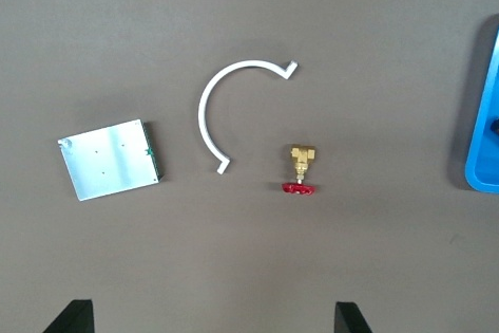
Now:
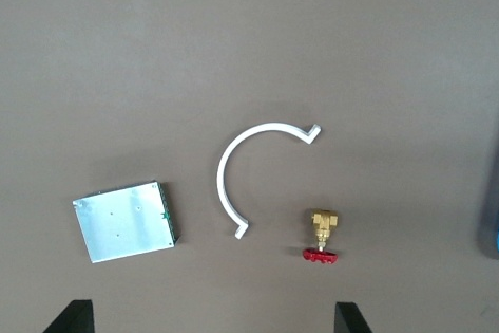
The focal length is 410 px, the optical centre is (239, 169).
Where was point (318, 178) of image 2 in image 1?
[295, 113]
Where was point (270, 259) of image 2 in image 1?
[251, 194]
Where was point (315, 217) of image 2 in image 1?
[294, 151]
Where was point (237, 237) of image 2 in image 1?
[219, 173]
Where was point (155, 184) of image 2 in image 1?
[138, 122]
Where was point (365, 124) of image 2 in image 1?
[340, 59]
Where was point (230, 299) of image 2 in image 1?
[214, 234]
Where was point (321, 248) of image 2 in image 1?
[299, 181]
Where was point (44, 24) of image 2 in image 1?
out of view
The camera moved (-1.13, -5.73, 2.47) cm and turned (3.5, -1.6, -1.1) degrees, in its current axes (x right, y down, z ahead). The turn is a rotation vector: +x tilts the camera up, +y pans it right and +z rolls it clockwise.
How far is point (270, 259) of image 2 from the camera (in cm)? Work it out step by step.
In image 1: (251, 194)
Lens distortion: small
Without the rotation = (251, 194) rotated by (-3.5, 1.6, 1.1) degrees = (262, 220)
Disparity in y = 220 - 259 = -39 px
Pixels from centre = 220 - 169 = 51 px
Depth = (focal length * move down - pixels from centre * move ahead) / disparity = (410 * (-5.73) - 51 * 2.47) / (-39) = (-2349.3 - 125.97) / (-39) = -2475.27 / (-39) = 63.5 cm
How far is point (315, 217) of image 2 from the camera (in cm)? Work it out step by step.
In image 1: (294, 151)
Lens distortion: small
Without the rotation = (294, 151) rotated by (-3.5, 1.6, 1.1) degrees = (306, 177)
Disparity in y = 177 - 217 = -40 px
Pixels from centre = 177 - 169 = 8 px
Depth = (focal length * move down - pixels from centre * move ahead) / disparity = (410 * (-5.73) - 8 * 2.47) / (-40) = (-2349.3 - 19.76) / (-40) = -2369.06 / (-40) = 59.2 cm
